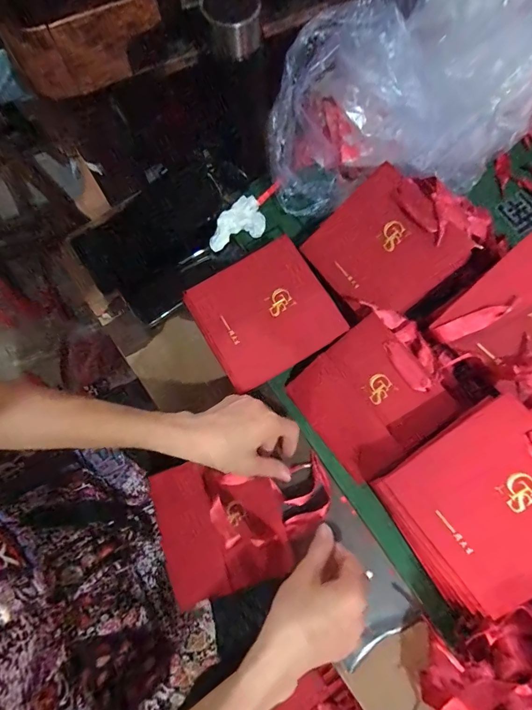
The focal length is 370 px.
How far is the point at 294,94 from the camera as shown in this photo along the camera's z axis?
1.301 feet

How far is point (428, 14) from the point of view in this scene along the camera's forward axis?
41.7 centimetres

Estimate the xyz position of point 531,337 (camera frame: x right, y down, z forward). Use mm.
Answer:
(271, -17, 382)

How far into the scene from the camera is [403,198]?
16.51 inches

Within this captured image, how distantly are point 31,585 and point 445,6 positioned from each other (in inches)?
27.16

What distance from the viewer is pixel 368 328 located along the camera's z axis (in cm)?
41.7

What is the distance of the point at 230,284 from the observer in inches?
17.23

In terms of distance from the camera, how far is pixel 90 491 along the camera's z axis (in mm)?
447

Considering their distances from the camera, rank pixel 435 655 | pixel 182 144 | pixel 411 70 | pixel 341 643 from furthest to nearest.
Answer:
pixel 182 144 → pixel 411 70 → pixel 435 655 → pixel 341 643

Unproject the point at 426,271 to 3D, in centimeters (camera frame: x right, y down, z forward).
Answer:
(18.1, -9.5, 42.2)

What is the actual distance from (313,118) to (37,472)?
57.6 centimetres

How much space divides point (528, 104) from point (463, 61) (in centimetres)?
9.0

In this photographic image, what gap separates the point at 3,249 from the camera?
0.98m

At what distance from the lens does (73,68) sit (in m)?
0.38

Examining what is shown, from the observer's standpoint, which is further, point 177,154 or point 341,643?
point 177,154

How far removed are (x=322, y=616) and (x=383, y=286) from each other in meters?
0.34

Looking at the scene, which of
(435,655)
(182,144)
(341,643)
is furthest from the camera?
(182,144)

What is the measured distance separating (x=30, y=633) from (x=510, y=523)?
1.293 feet

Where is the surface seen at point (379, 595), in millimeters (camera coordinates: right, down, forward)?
(123, 260, 405)

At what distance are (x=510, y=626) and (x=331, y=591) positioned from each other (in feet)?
0.51

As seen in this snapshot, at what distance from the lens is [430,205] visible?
40.7cm

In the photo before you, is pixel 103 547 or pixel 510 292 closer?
pixel 510 292
